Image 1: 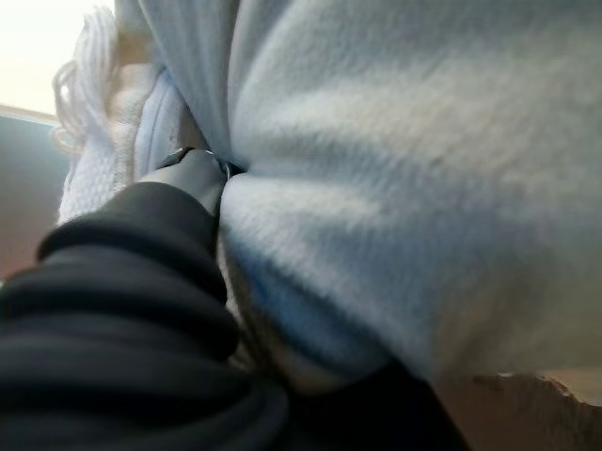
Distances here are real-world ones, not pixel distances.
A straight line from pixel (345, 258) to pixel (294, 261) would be 1.2 cm long.
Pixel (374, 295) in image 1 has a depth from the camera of 6.1 cm.
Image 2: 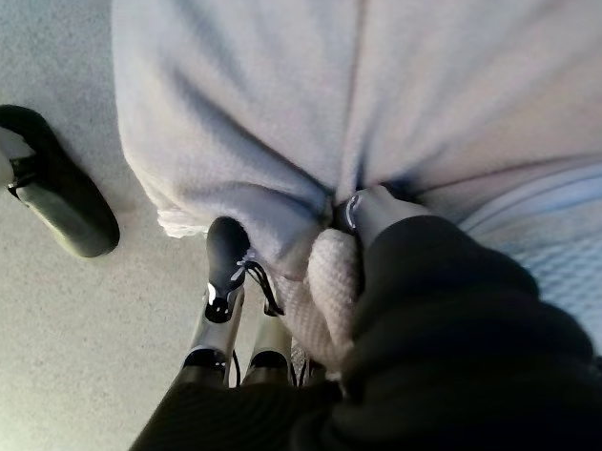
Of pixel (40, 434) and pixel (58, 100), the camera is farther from pixel (40, 434).
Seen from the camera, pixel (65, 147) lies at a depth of 33.7 cm.
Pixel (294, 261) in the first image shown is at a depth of 6.7 cm.
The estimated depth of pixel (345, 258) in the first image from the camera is 6.2 cm.
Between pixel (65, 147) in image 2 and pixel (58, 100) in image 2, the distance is 5.2 cm.
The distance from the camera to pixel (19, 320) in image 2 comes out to 35.7 cm.
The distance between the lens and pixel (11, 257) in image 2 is 34.5 cm.
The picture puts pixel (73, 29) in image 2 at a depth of 32.3 cm.
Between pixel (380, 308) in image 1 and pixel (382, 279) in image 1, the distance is 0.7 cm.
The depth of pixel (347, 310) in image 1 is 6.3 cm.
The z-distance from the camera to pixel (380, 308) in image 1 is 6.1 cm.
